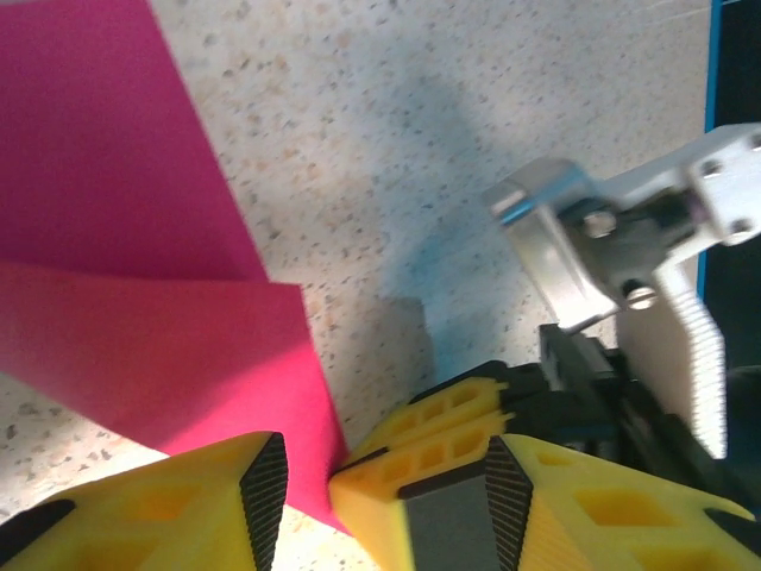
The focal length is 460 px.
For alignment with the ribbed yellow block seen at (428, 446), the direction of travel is right.
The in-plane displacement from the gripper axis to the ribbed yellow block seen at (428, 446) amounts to 1.2 cm right and 3.2 cm down.
